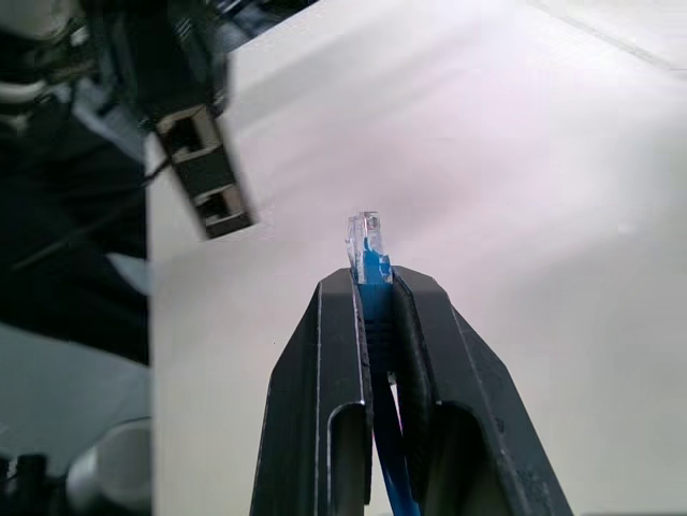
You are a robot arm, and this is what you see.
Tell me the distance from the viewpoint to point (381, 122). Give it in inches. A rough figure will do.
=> 13
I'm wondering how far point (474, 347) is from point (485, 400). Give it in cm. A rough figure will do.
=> 1
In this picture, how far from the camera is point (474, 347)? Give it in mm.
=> 68
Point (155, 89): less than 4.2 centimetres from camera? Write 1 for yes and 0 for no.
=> 0
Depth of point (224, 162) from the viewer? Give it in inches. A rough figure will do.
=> 5
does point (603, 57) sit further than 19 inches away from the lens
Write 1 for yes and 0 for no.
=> 0
